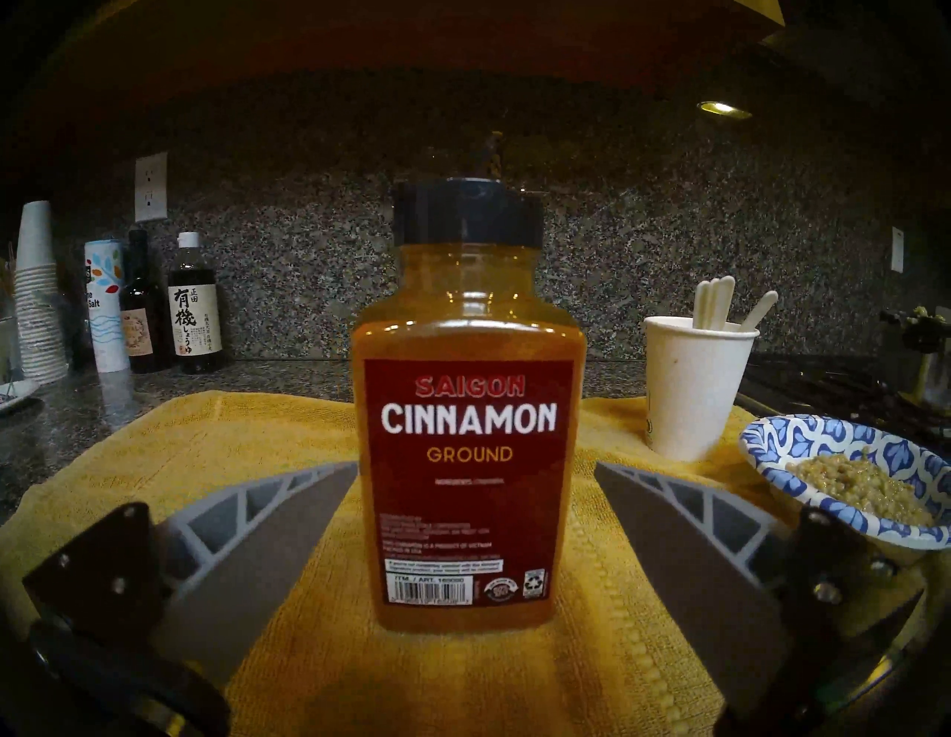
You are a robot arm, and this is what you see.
Q: How wide does the jar measure (metres)?
A: Approximately 0.068 meters.
Q: From this vantage point, how far off is the yellow towel (metres)?
A: Approximately 0.118 meters.
Q: Distance from the jar at x=470, y=367 to the yellow towel at x=612, y=666 (metres)?
A: Approximately 0.125 meters.
